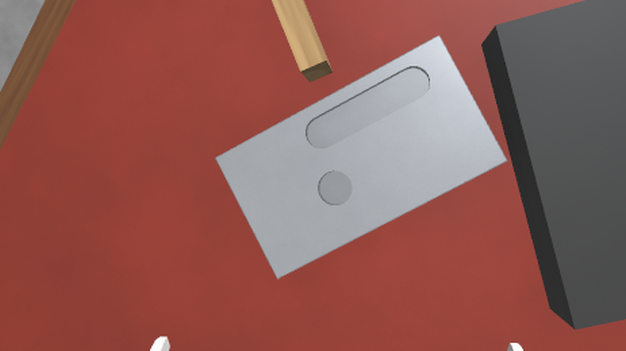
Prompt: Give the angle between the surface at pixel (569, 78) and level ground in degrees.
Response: 0

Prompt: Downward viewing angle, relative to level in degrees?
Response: 80

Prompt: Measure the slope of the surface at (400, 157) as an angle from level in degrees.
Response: 0

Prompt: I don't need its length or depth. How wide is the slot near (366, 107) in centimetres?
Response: 1.4

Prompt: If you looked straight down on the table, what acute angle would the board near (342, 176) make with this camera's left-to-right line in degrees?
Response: 28

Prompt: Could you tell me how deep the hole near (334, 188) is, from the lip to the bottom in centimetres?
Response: 0.5

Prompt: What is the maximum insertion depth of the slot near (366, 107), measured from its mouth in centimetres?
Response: 0.4

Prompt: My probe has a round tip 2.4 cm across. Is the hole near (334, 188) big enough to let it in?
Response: No.

